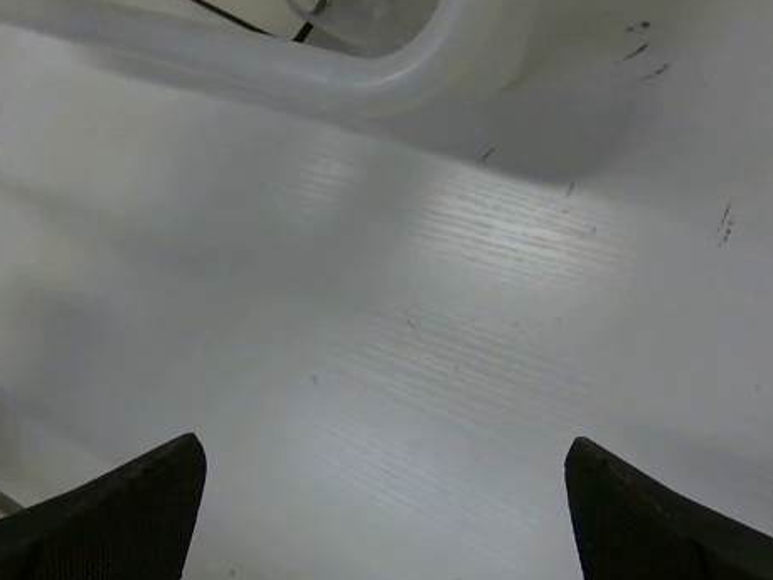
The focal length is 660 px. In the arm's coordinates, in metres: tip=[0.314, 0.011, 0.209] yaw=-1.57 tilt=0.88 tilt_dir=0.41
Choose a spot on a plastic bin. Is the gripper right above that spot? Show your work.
Plastic bin: at (467, 54)
Spot straight below the gripper: (572, 377)
Gap right in the picture ≈ -0.009 m
Gap up in the picture ≈ 0.113 m
Picture right, in the arm's axes = (cos(yaw), sin(yaw)) = (cos(-1.57), sin(-1.57)) = (0.001, -1.000)
Picture up, in the arm's axes = (-sin(yaw), cos(yaw)) = (1.000, 0.001)
Move = gap right · picture right + gap up · picture up = -0.009 · (0.001, -1.000) + 0.113 · (1.000, 0.001) = (0.113, 0.009) m
Target = tip + move = (0.314, 0.011) + (0.113, 0.009) = (0.427, 0.020) m
Length of the move = √(0.113² + 0.009²) = 0.113 m
Lined up (within 0.02 m)? 0.113 ≥ 0.02, so no
